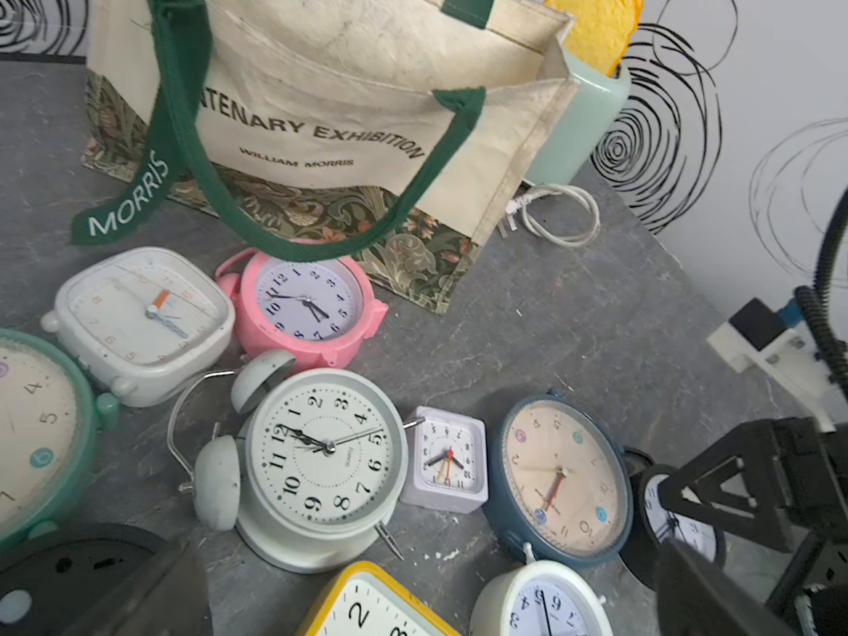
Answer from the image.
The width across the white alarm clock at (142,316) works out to 9.6 cm.
